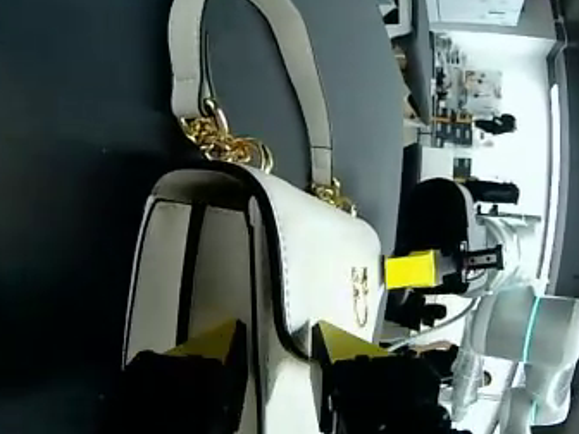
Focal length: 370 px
camera to the spot at (212, 212) distance pls
Answer in inches. A rough figure will do.

5 in.

Where along the depth axis is the spot at (338, 410), counting from the camera (inches)? A rough figure will do.

3 in.

Is the spot at (388, 104) further away from the camera than the spot at (78, 279)? Reply YES or NO.

YES.

How much distance separates the camera from the bag at (304, 241) (inches)? A rough figure will do.

5 in.

Which sits further from the lens, the spot at (168, 16) or the spot at (473, 50)?

The spot at (473, 50).

